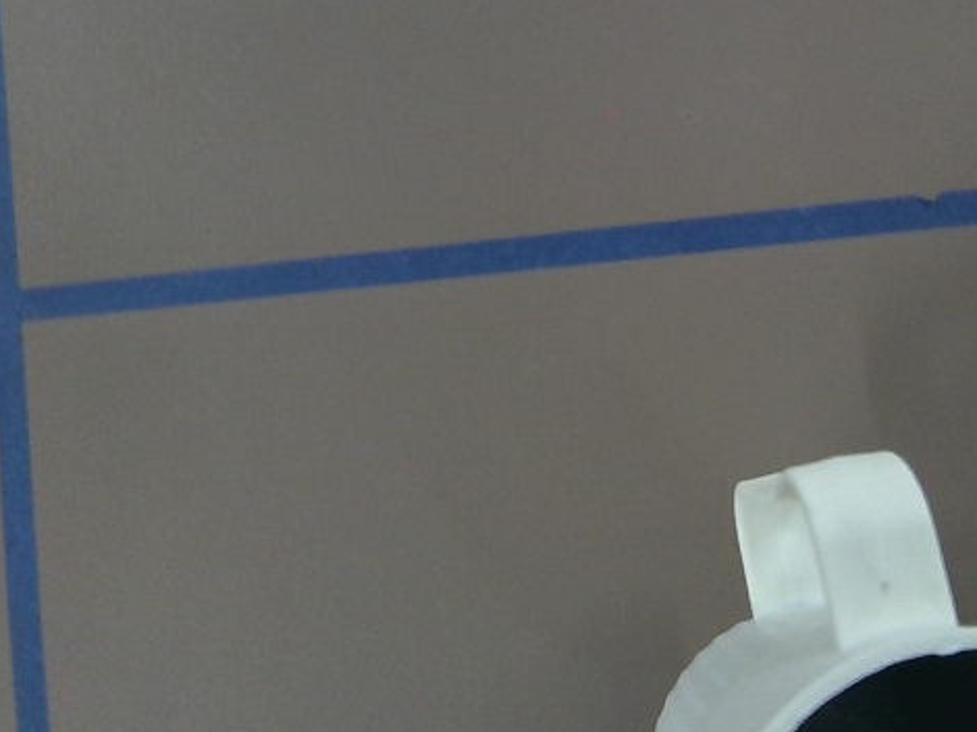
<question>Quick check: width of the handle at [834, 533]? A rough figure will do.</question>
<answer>Something like 3 cm.</answer>
